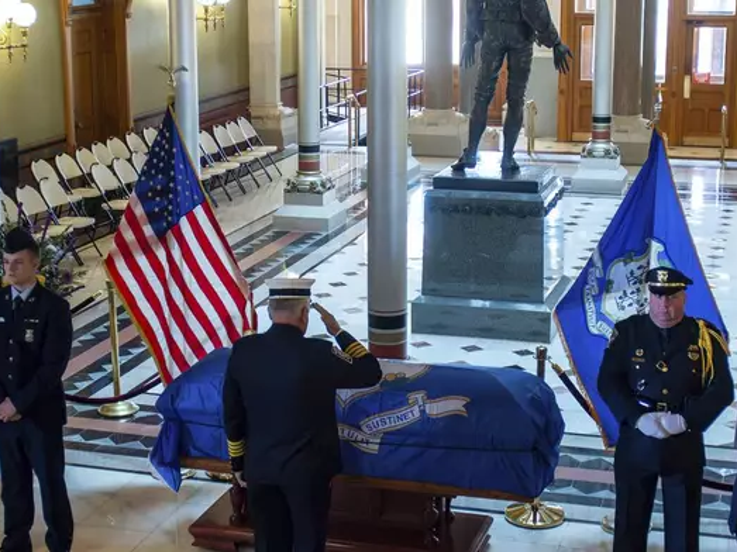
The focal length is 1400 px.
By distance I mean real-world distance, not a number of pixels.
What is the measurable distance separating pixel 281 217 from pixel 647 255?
9206 millimetres

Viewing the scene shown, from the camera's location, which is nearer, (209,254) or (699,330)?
(699,330)

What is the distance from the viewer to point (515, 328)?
37.3ft

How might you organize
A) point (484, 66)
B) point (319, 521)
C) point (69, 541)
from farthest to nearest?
point (484, 66) > point (69, 541) > point (319, 521)

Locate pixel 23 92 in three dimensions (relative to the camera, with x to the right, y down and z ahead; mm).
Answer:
(-3714, -1979, 14963)

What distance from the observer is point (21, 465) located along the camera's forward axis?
6.67 metres

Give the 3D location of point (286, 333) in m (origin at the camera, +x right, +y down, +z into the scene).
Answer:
(-0.33, 0.23, 5.56)

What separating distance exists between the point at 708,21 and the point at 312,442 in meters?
18.8

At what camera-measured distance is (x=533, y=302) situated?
11.5m

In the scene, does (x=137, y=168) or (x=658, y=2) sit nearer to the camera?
(x=137, y=168)

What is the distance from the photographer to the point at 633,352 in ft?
19.7

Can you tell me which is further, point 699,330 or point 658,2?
point 658,2

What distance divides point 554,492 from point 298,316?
9.73 ft

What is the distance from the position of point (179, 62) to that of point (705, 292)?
6.68 metres

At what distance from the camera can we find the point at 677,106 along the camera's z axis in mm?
23174

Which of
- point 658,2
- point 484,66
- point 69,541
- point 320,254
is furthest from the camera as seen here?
point 658,2

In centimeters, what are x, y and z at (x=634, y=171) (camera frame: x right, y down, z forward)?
(380, -150, 2005)

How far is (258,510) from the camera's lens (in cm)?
574

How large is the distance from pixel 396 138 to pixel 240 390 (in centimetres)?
387

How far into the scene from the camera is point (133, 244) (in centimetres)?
754

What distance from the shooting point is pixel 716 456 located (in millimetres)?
8639

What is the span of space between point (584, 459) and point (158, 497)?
259 centimetres

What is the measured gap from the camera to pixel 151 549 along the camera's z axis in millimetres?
7089
